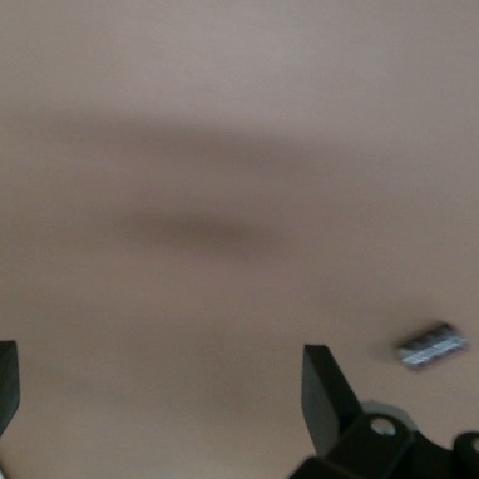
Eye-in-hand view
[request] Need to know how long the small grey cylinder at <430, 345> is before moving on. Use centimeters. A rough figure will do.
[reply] I make the small grey cylinder at <430, 345> about 7 cm.
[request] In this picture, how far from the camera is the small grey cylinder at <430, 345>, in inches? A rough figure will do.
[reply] 20 in or so.
